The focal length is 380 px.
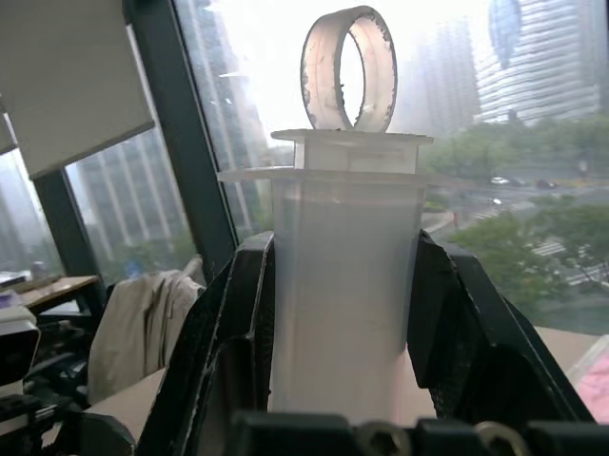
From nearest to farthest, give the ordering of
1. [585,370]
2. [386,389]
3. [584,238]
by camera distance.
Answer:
[386,389] < [585,370] < [584,238]

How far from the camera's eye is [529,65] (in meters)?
0.761

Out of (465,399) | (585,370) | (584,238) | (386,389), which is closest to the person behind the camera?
(465,399)

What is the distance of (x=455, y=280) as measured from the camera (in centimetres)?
7.1

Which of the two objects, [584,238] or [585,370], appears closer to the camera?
[585,370]

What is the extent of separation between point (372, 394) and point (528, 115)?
0.876m

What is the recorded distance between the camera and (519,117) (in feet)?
2.594

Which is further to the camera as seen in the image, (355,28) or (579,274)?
(579,274)

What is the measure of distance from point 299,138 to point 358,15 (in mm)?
30

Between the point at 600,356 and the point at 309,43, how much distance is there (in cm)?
50.8

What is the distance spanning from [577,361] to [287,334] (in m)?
0.478

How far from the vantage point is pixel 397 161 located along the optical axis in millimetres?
79

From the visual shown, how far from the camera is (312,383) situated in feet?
0.295

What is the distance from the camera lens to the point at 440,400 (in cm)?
7.7

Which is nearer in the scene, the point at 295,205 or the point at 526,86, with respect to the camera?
the point at 295,205

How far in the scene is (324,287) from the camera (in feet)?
0.279

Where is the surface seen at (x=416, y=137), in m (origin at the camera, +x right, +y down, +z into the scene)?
(0.024, -0.019, 0.077)

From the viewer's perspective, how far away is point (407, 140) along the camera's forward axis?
0.077 m

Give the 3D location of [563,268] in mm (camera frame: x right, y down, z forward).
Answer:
(567, 86, 796)

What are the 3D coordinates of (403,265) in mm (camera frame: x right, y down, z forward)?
(24, 8, 85)

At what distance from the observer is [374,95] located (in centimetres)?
8.5

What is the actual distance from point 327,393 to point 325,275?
30 mm

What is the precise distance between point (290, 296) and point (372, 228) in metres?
0.024
